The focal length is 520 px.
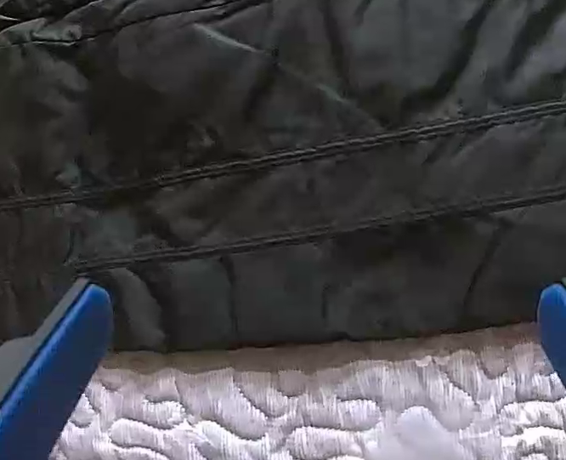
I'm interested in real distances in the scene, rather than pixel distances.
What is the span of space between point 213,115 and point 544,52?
179 millimetres

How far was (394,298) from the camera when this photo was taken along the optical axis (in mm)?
244

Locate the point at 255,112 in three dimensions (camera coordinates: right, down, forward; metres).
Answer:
(-0.015, -0.060, 0.266)

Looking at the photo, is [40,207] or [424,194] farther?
[40,207]

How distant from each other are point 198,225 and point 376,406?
0.129m

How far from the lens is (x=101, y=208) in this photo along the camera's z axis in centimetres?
28.5

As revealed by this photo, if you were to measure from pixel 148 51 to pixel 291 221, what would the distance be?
13.0 centimetres

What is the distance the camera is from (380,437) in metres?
0.243

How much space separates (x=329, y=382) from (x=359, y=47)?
0.563 feet

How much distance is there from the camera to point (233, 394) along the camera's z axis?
0.262 m

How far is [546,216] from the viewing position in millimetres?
227

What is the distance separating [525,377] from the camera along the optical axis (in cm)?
23.2

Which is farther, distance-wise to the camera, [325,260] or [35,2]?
[35,2]

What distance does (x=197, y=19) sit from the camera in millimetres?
276

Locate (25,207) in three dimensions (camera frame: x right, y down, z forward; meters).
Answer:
(-0.159, -0.008, 0.295)

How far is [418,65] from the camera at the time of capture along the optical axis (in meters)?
0.248

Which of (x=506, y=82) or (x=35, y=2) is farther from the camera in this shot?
(x=35, y=2)

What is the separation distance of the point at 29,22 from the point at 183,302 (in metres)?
0.213

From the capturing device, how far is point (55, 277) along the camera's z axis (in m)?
0.285

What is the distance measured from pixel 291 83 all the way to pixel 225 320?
12.6 cm

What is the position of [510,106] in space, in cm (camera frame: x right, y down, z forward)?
(11.2, -5.9, 23.5)
